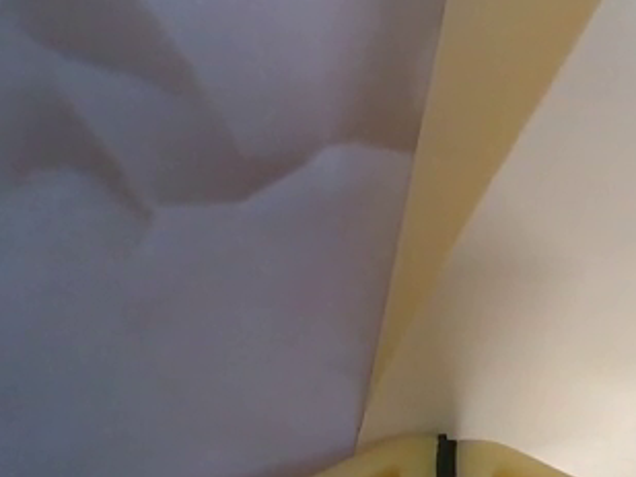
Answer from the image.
Input: Where along the depth axis is the table seen at (42, 99), counting from the camera?
A) 122 mm B) 66 mm
Output: B
Input: I'd like the distance from the camera to the spot at (429, 165).
A) 81 mm B) 164 mm
Output: A
Input: What is the depth value of the spot at (593, 54)?
A) 45 mm B) 142 mm C) 79 mm
Output: C
